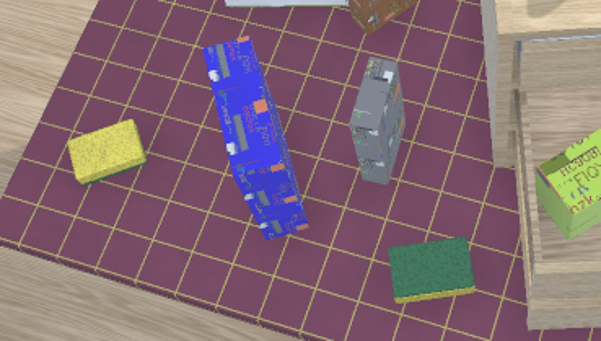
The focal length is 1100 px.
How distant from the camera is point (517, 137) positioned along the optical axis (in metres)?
1.286

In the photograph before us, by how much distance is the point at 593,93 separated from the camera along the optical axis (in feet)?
4.113

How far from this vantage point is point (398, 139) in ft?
4.525

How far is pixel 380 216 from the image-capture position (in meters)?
1.367

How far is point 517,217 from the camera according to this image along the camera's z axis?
1339 millimetres

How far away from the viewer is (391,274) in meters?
1.303

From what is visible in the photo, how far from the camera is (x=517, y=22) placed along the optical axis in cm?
106.9
